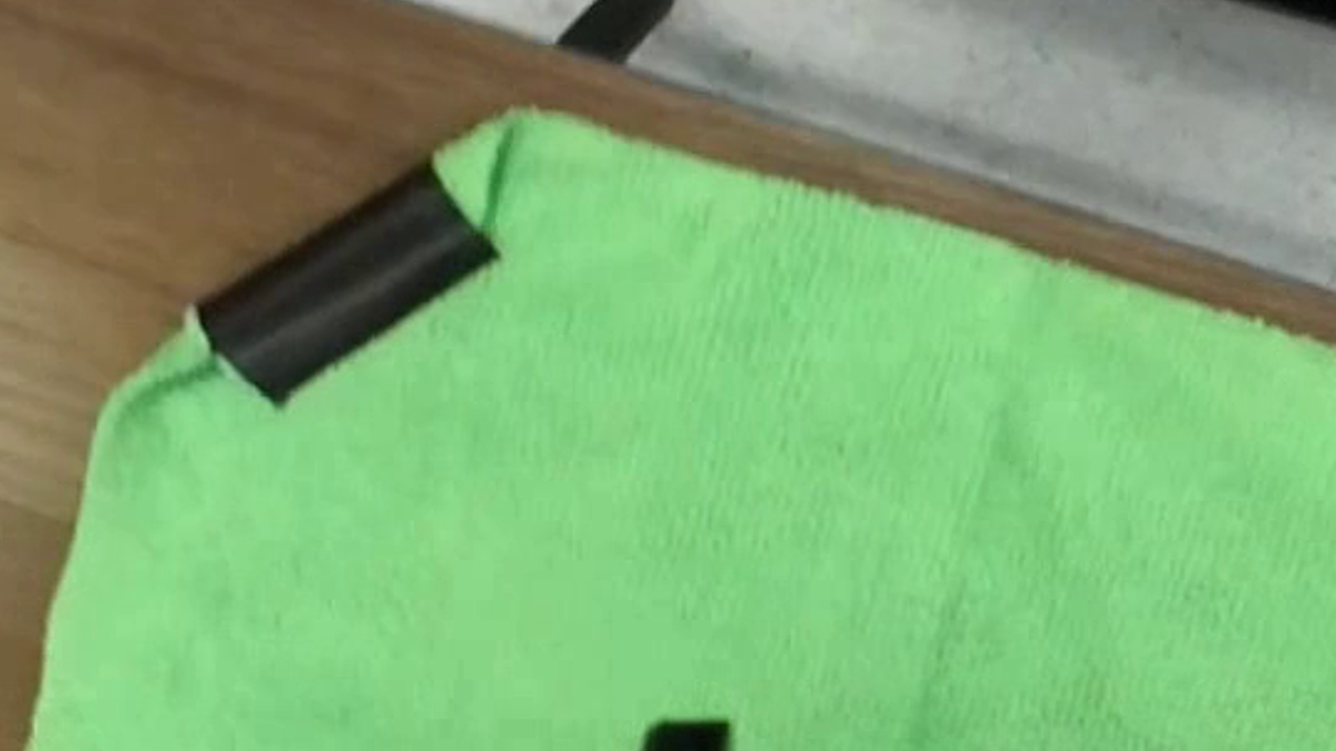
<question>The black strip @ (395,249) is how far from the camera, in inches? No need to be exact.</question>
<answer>Roughly 12 inches</answer>
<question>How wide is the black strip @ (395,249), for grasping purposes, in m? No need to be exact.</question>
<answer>Roughly 0.02 meters</answer>
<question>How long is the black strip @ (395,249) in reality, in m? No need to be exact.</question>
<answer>Roughly 0.05 meters</answer>
